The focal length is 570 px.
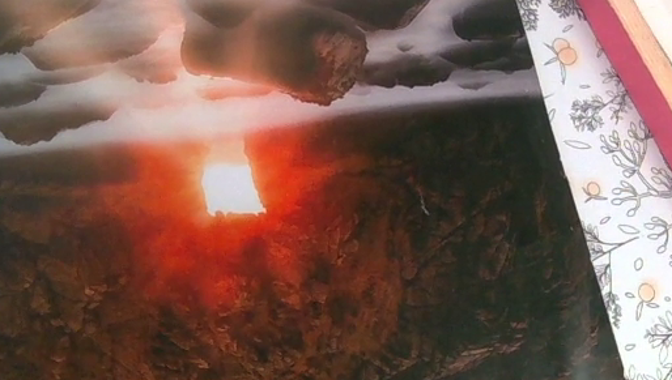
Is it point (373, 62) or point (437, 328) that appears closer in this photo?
point (437, 328)

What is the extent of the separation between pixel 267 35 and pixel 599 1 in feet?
0.53

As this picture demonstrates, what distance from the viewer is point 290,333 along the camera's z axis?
0.719 feet

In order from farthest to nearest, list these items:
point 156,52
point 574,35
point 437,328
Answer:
point 574,35
point 156,52
point 437,328

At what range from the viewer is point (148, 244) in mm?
224

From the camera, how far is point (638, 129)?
0.886 ft

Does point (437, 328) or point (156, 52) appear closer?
point (437, 328)

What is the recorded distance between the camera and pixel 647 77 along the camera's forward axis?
260 millimetres

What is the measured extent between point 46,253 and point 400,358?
0.446 feet

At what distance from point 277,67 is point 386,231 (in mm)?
84

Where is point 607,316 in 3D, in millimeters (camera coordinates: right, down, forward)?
(120, 56, 233)

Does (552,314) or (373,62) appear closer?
(552,314)

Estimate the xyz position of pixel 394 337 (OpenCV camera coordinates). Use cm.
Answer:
(2.4, 5.9, 22.3)

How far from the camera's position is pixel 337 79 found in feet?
0.83

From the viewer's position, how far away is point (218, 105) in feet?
0.80

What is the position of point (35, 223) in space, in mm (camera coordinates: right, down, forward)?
(-107, 13, 222)

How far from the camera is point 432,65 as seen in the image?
0.857 ft

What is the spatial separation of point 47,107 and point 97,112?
0.02m

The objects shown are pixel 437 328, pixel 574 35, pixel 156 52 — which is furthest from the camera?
pixel 574 35

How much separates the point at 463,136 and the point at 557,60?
71 mm

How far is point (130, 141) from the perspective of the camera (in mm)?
235

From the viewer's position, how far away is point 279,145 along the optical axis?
24.1cm

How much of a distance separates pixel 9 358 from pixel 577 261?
8.79 inches
